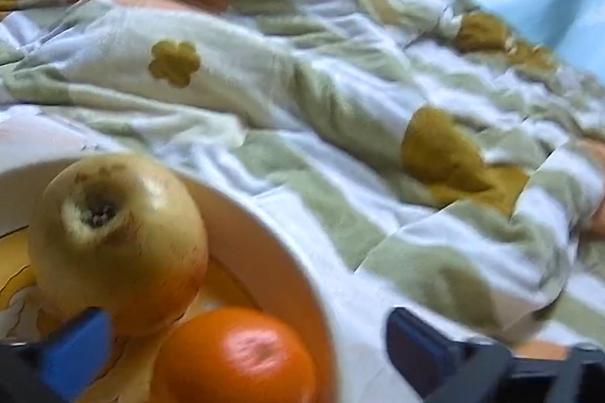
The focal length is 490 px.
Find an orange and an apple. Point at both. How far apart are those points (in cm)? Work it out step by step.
Orange: pixel (234, 376), depth ≈ 14.6 cm
Apple: pixel (119, 241), depth ≈ 15.7 cm
Gap across the image ≈ 5.6 cm
Depth gap = 15.7 - 14.6 = 1.1 cm
Total distance = √(gap across the image² + depth gap²) = √(5.6² + 1.1²) = 5.7 cm
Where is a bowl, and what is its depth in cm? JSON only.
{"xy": [321, 323], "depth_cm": 17.9}
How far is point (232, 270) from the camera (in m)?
0.208
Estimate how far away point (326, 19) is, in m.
0.709
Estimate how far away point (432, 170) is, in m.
0.540
